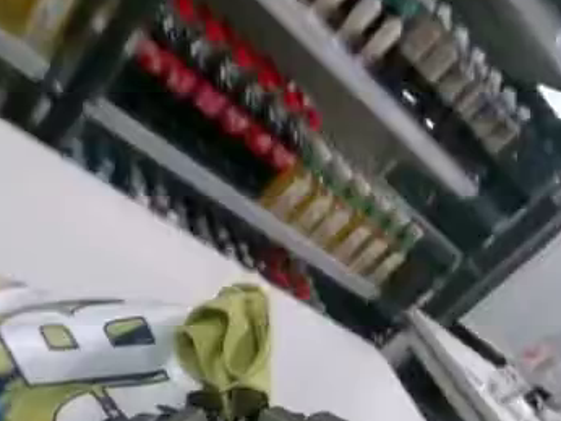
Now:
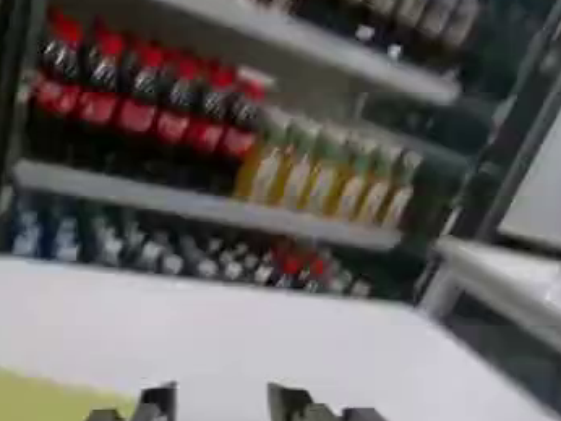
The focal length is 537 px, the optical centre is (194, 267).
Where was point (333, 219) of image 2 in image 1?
[330, 255]
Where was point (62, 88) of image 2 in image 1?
[158, 50]
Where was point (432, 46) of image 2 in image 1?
[472, 144]
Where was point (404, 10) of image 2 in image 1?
[462, 105]
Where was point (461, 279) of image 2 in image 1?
[417, 346]
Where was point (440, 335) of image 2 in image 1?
[396, 381]
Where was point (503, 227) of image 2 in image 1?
[463, 321]
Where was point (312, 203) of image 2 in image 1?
[319, 234]
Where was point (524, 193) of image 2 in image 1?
[492, 299]
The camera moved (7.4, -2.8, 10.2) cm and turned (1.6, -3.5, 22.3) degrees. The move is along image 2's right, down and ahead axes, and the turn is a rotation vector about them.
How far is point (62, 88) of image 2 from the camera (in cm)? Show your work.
Same point in image 1: (158, 50)
Lens distortion: small
With the camera's turn undone = (158, 50) rotated by (-1.6, 3.5, -22.3) degrees = (115, 91)
Parallax in x = 115 − 62 = 53 px
Pixels from centre = 115 − 194 = -79 px
Depth = (focal length × move right − pixels from centre × move ahead) ÷ parallax = (537 × 7.4 − (-79) × 10.2) ÷ 53 = (3973.8 − (-805.8)) ÷ 53 = 4779.6 ÷ 53 = 90.2 cm
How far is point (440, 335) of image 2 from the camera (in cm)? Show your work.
Same point in image 1: (396, 381)
Lens distortion: small
With the camera's turn undone = (396, 381) rotated by (-1.6, 3.5, -22.3) degrees = (467, 305)
Parallax in y = 305 − 335 = -30 px
Pixels from centre = 305 − 267 = 38 px
Depth = (focal length × move down − pixels from centre × move ahead) ÷ parallax = (537 × (-2.8) − 38 × 10.2) ÷ (-30) = (-1503.6 − 387.6) ÷ (-30) = -1891.2 ÷ (-30) = 63.0 cm
